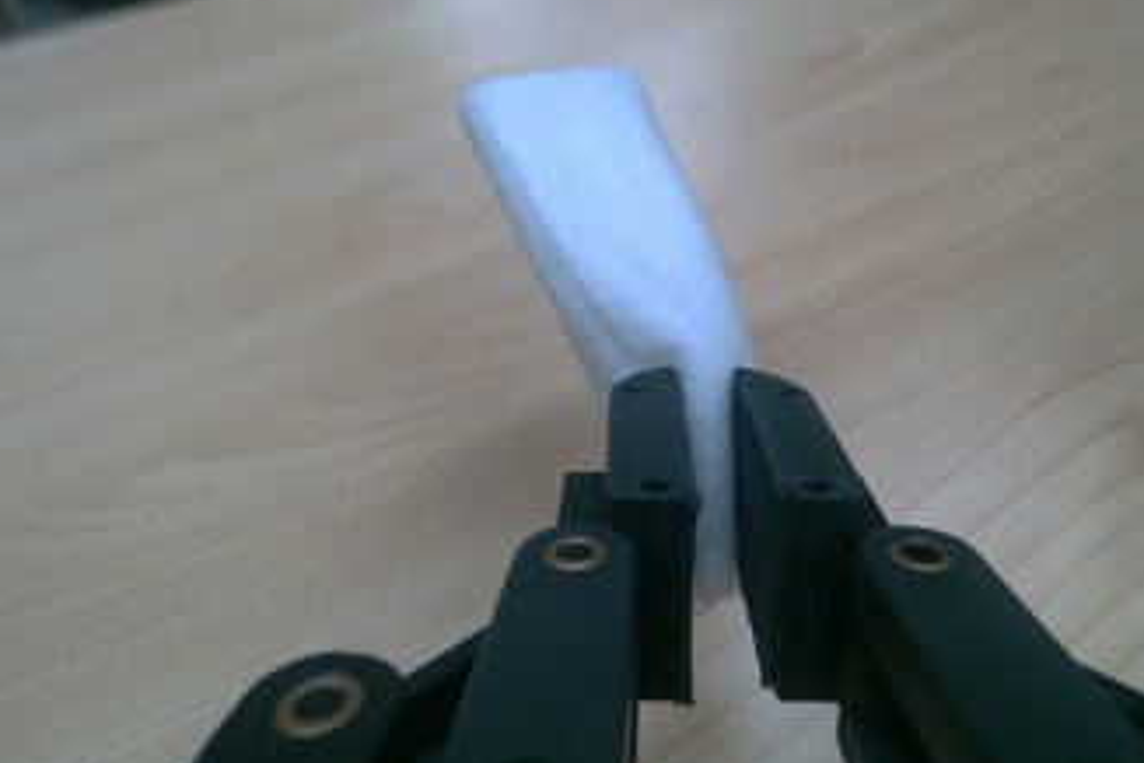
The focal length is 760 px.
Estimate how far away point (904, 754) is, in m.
0.065
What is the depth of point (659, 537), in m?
0.073
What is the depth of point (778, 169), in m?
0.234
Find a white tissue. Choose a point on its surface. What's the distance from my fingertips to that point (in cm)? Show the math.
Where the fingertips would meet: pixel (695, 435), depth ≈ 11.2 cm
White tissue: pixel (620, 250), depth ≈ 9.7 cm
Ahead = object depth - fingertip depth = 9.7 - 11.2 = -1.5 cm
Right of the fingertips ≈ -1.1 cm
Down from the fingertips ≈ -2.5 cm
Straight-line distance = √(ahead² + right² + down²) = √((-1.5)² + (-1.1)² + (-2.5)²) = 3.1 cm
